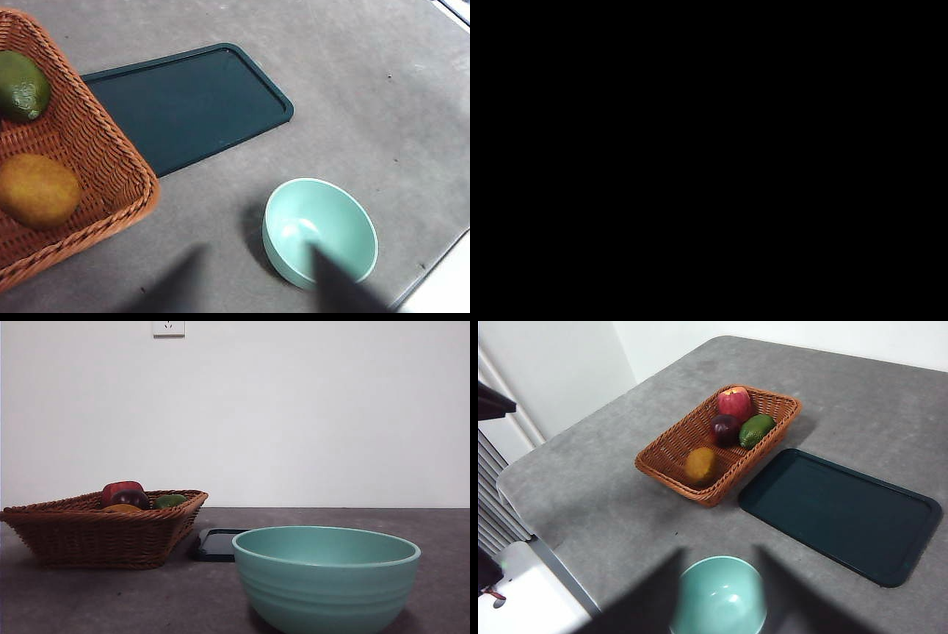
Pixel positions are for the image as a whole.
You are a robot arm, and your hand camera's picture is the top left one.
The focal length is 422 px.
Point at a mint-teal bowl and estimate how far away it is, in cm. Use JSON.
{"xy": [319, 231], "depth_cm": 46.8}
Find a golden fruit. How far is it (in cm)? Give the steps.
Location: (36, 191)
Edge pixels: (17, 220), (56, 161)
Size in the image = √((56 − 17)² + (220 − 161)²) = 71 px
True size ≈ 5.7 cm
Distance from the camera = focal length × true size / size in the image = 422 × 5.7 / 71 = 33.9 cm
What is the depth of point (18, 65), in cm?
41.1
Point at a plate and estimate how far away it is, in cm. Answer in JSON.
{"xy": [185, 105], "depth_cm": 53.4}
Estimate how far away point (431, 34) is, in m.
0.89
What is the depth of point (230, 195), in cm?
47.5
